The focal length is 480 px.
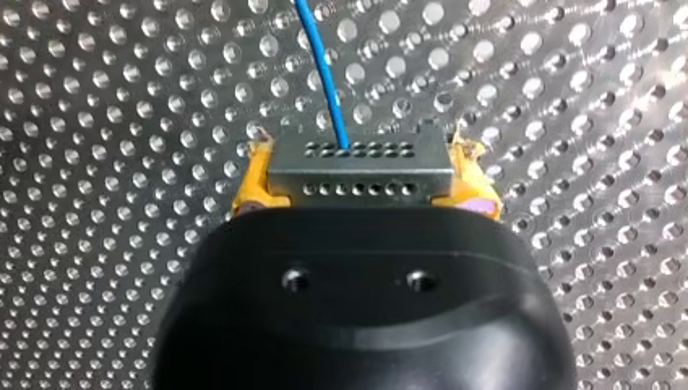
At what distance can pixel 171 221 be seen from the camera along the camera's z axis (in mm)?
301

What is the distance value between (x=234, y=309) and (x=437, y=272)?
1.25 inches

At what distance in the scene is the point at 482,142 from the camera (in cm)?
23.8

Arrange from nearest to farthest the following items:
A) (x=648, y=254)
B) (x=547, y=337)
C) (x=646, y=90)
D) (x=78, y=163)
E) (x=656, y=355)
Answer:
1. (x=547, y=337)
2. (x=646, y=90)
3. (x=648, y=254)
4. (x=656, y=355)
5. (x=78, y=163)

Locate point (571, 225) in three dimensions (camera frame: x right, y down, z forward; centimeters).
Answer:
(11.6, 1.3, 24.7)

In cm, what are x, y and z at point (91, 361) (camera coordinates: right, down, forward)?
(-19.2, 12.3, 37.2)

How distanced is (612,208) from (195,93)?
0.220m

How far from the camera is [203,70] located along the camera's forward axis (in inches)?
9.92

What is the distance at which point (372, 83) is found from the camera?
0.237 m

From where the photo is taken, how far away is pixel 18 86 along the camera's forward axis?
27.9 centimetres

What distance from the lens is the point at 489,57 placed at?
22.1 cm

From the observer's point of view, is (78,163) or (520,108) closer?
(520,108)

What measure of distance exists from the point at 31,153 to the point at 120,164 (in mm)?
58

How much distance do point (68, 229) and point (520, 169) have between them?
28.0 cm

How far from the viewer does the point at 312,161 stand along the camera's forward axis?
128 millimetres

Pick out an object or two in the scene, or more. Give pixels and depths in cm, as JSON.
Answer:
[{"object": "connector", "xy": [362, 171], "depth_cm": 12.3}]

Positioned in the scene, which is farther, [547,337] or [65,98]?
[65,98]

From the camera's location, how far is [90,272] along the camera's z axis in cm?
33.1
